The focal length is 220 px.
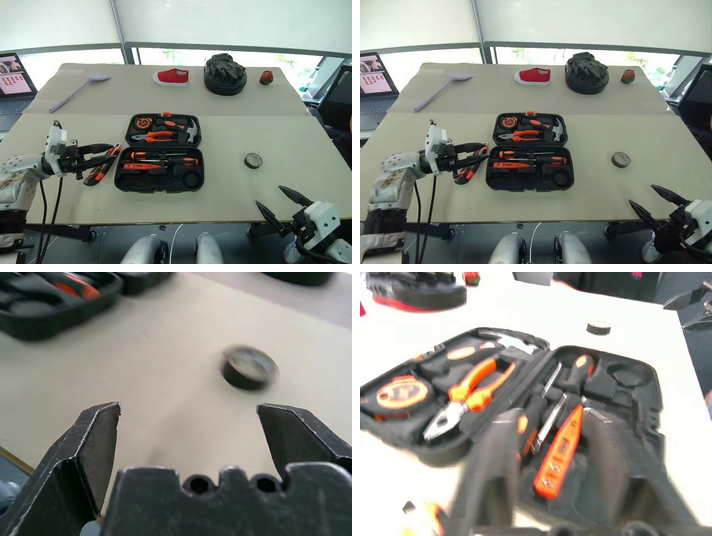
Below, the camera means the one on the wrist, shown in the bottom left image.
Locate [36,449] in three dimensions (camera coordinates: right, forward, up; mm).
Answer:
(-86, 136, -28)

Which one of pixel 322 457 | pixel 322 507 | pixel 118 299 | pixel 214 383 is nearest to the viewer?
pixel 322 507

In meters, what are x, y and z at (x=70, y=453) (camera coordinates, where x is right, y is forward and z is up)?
(-0.028, 0.059, -0.013)

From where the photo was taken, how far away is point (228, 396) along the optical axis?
0.642 ft

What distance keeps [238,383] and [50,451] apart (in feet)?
0.57

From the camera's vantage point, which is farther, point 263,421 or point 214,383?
point 214,383

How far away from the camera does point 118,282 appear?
252 millimetres

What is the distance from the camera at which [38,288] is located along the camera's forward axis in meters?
0.23

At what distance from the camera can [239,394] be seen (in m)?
0.20

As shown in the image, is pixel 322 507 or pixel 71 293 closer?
pixel 322 507

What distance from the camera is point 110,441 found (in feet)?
0.29

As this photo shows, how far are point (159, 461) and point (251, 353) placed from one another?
150mm

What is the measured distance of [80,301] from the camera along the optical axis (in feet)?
0.69

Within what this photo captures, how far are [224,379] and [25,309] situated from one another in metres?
0.20

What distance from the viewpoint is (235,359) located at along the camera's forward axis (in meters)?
0.21

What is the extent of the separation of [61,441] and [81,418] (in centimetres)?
1.2

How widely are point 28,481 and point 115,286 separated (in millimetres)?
254

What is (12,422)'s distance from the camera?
0.473ft

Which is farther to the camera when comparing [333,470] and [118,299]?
[118,299]

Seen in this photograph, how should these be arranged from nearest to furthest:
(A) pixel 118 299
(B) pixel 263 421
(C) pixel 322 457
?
(C) pixel 322 457 → (B) pixel 263 421 → (A) pixel 118 299

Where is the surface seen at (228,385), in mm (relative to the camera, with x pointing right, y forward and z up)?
(49, 206, 18)

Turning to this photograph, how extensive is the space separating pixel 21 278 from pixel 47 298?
0.155 ft

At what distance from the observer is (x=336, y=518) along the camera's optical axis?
0.133 feet
